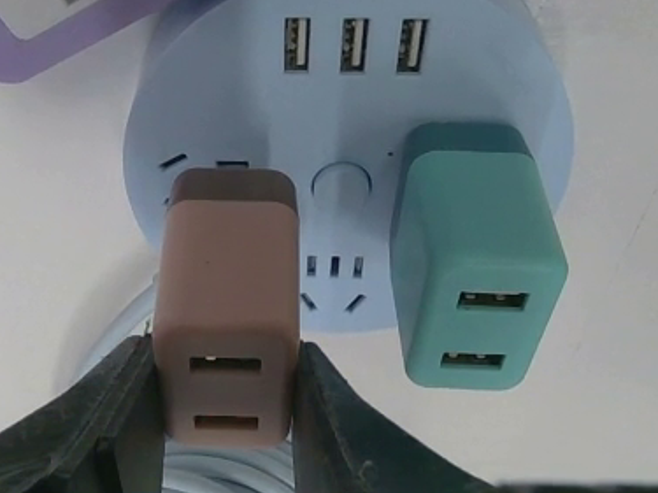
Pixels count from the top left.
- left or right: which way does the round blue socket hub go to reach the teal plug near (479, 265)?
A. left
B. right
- B.
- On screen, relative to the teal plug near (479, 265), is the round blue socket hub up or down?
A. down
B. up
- B.
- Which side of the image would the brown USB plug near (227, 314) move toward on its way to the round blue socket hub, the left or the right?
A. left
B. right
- B.
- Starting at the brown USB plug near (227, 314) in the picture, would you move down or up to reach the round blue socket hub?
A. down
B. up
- B.
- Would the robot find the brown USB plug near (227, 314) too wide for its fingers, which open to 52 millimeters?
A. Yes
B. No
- B.
